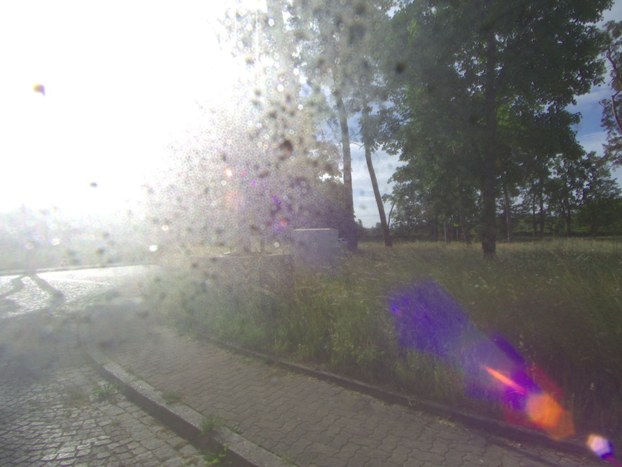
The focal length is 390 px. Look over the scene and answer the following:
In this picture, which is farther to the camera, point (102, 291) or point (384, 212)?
point (384, 212)

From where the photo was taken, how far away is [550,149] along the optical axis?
49.9 ft

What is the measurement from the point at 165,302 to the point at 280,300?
315 centimetres

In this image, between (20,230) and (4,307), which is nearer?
(4,307)

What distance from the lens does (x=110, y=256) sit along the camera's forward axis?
2704cm

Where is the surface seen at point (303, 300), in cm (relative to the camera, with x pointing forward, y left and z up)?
(579, 10, -97)

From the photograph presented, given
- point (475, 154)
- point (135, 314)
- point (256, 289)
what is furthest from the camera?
point (475, 154)

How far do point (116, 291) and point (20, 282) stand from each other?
619 cm

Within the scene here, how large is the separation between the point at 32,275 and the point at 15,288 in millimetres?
4839

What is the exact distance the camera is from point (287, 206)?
2360 cm

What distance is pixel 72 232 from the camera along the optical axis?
51186 millimetres

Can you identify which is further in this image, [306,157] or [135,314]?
[306,157]

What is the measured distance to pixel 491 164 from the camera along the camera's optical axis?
16367mm

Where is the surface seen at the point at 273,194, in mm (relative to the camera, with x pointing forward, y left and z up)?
(23401, 2248, 2244)

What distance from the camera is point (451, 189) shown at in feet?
55.4

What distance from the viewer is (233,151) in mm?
7745

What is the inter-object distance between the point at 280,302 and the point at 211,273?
86.3 inches

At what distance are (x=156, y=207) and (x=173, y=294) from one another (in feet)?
135

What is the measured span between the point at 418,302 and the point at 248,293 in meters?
3.09

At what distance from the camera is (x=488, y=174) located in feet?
53.7

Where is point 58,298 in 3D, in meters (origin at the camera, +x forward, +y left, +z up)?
(11.43, 7.22, -1.79)

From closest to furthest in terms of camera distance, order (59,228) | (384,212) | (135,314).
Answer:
(135,314) → (384,212) → (59,228)

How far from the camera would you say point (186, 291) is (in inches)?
281
